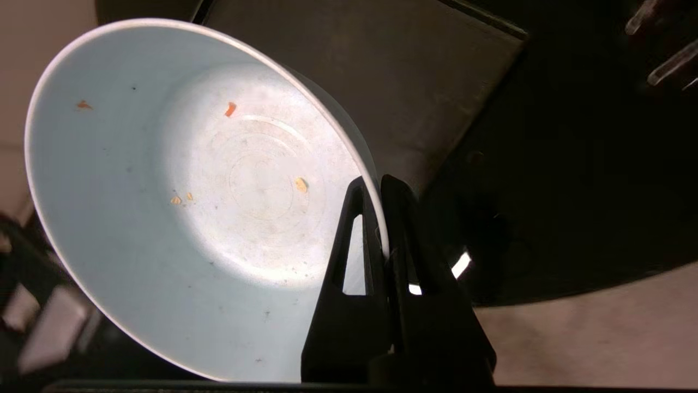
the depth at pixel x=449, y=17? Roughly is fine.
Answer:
Estimated at 14 in.
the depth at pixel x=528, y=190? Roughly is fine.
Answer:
Estimated at 13 in.
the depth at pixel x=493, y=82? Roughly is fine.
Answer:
Estimated at 13 in.
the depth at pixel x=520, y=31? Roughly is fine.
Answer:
Estimated at 13 in.
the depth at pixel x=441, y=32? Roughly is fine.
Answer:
Estimated at 14 in.
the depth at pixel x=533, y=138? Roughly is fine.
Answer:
Estimated at 13 in.
